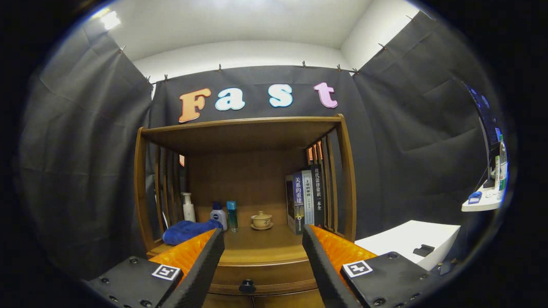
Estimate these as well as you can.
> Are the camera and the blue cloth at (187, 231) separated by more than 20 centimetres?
Yes
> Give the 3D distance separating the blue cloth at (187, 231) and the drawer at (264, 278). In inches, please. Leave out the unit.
11.1
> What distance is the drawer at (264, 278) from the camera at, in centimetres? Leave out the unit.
29.5
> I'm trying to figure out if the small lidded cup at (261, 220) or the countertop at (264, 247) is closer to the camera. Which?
countertop
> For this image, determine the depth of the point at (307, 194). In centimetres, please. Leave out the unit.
54.3
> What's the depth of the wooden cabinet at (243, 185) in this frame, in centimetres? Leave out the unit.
70.8
